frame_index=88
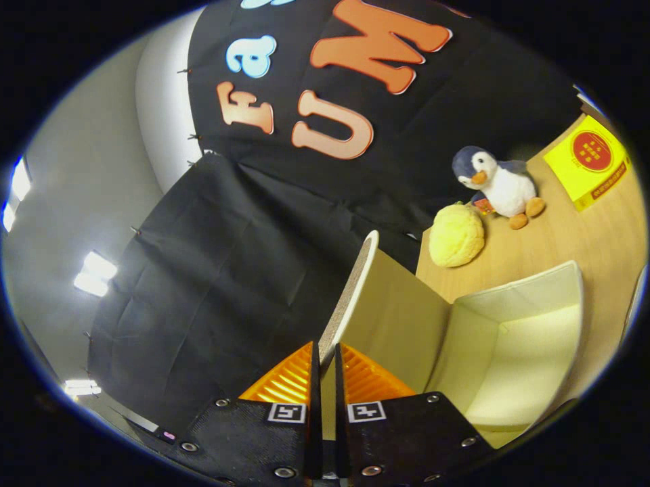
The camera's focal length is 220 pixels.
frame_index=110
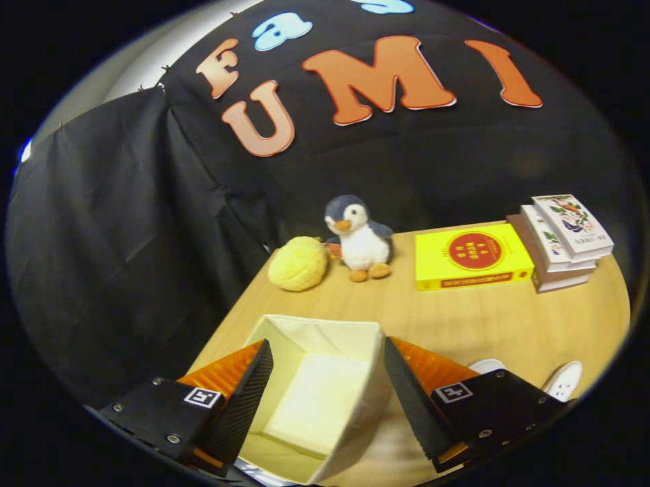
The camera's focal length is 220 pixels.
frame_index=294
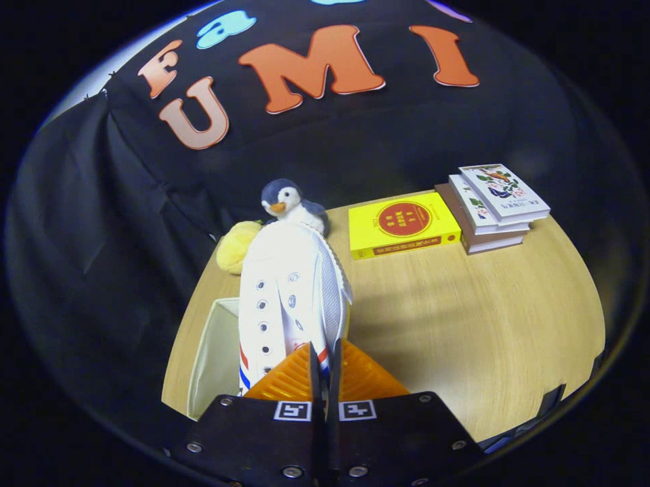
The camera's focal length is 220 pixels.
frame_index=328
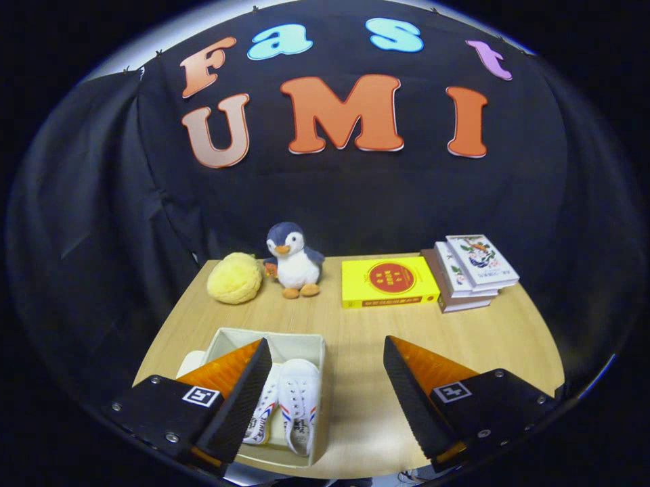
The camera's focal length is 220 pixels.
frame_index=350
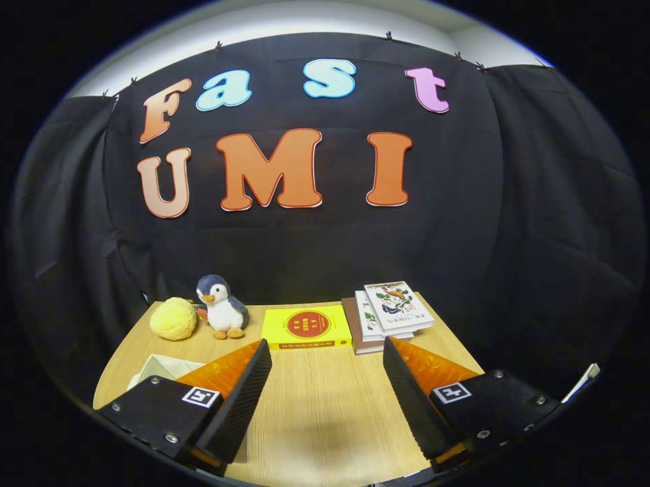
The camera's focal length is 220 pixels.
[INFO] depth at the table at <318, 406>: 37.3 centimetres.
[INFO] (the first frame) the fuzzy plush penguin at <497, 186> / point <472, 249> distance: 18.0 centimetres.
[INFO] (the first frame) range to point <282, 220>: 112.4 centimetres.
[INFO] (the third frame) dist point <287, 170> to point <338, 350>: 76.2 centimetres.
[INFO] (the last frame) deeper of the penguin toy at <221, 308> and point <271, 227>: Point <271, 227>.
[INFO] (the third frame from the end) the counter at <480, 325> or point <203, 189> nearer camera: The counter at <480, 325>.
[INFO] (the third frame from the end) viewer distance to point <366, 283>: 46.7 centimetres.
